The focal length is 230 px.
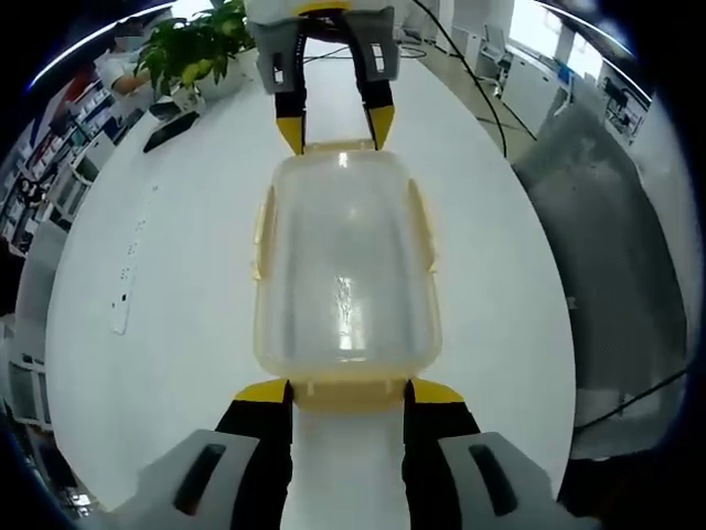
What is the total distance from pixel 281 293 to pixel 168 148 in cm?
49.1

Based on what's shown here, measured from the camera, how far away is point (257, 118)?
34.0 centimetres

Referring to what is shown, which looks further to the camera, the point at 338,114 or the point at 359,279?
the point at 338,114

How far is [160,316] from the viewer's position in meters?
0.205

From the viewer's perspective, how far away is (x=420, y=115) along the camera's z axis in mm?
319

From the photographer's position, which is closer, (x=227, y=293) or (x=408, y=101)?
(x=227, y=293)

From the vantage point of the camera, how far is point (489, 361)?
0.581ft

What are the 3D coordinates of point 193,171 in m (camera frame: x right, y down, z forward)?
(-0.258, -0.169, 0.296)

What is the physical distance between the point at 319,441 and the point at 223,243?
0.224m

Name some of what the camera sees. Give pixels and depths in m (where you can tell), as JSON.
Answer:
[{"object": "white table", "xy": [186, 287], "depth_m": 0.218}, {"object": "leafy green plant", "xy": [193, 49]}]

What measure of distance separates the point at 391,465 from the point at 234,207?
32.1cm

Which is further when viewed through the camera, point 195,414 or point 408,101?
point 408,101

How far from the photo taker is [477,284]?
0.675 feet

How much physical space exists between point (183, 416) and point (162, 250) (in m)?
0.213

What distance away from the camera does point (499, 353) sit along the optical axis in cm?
17.9

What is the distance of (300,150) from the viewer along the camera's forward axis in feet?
0.556

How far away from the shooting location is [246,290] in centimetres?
21.3

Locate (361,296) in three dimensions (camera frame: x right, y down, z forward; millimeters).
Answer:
(9, 18, 190)
